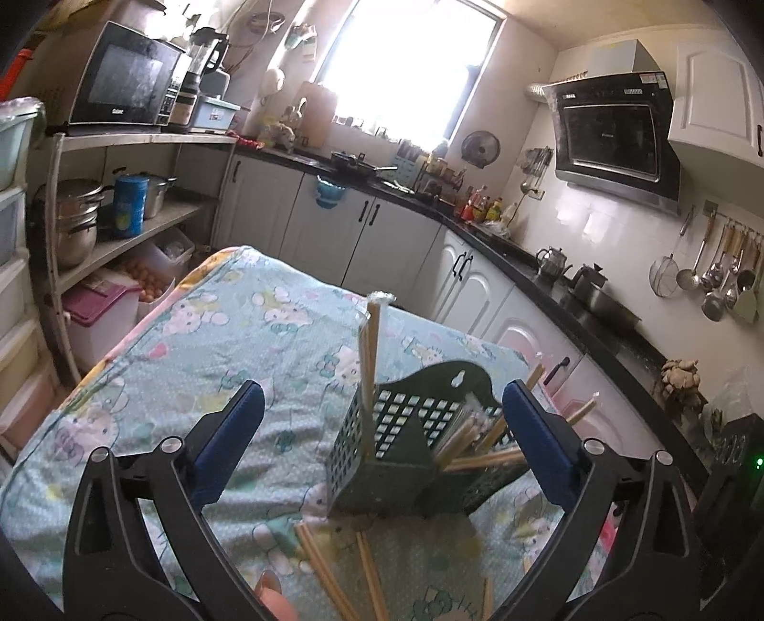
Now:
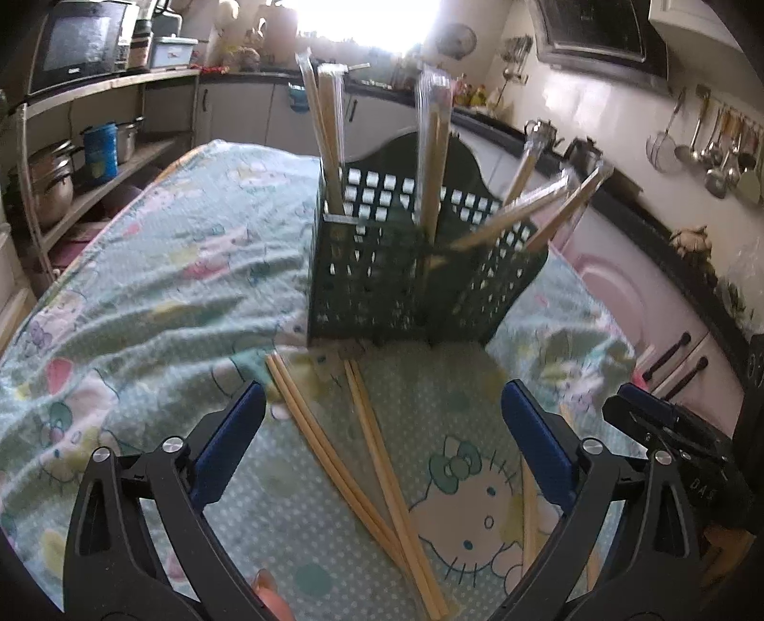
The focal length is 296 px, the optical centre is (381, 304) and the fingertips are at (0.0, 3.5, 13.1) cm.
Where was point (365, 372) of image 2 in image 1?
[372, 541]
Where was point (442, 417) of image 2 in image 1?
[427, 574]
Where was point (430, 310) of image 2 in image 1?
[431, 493]
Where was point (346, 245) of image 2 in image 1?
[373, 473]
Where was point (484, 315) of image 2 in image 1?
[472, 498]
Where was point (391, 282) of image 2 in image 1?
[403, 489]
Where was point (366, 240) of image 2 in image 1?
[389, 472]
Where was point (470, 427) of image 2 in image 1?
[446, 581]
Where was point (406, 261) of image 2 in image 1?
[417, 480]
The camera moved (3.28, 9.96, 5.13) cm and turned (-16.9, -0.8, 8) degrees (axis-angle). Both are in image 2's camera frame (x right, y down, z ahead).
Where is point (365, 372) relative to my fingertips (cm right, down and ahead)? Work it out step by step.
Match in image 1: (372, 541)
Lens distortion: too large to triangulate
Depth by eye ≈ 21.6 cm
Right of the camera = (x - centre x) · depth / focal length = (365 - 381) · 21.6 / 296 = -1.2 cm
Down from the camera = (y - centre y) · depth / focal length = (372 - 304) · 21.6 / 296 = 5.0 cm
From the fingertips = (right, down, depth) - fingertips = (-1.2, 5.0, 21.6) - (0.0, 3.5, 13.1) = (-1.2, 1.5, 8.5) cm
If I closed now, would that point be between the fingertips? no
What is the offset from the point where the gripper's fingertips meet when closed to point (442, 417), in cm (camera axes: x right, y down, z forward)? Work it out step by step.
Match in image 1: (427, 574)
Lens distortion: too large to triangulate
Depth by eye ≈ 20.3 cm
Right of the camera ≈ 4.5 cm
Down from the camera ≈ 8.3 cm
From the fingertips = (right, down, depth) - fingertips = (4.5, 8.3, 20.3) - (0.0, 3.5, 13.1) = (4.5, 4.8, 7.2) cm
If I closed now, would that point be between the fingertips? no
